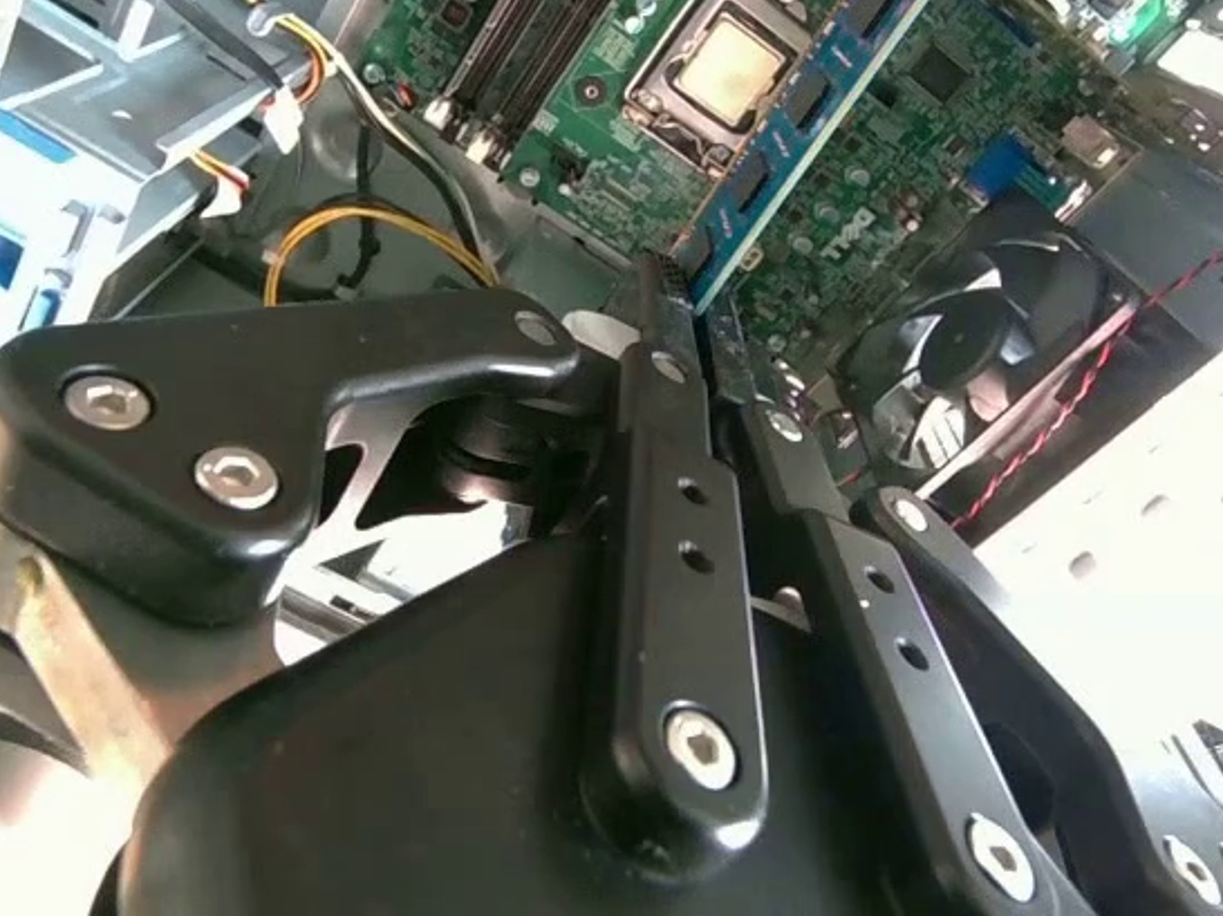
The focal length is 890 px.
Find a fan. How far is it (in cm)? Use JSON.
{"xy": [993, 316], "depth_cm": 27.9}
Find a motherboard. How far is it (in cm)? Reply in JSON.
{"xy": [614, 43], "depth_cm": 33.5}
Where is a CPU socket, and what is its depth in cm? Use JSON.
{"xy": [708, 81], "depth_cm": 33.6}
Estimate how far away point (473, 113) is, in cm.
34.3
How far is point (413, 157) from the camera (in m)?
0.360
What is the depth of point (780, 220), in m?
0.368
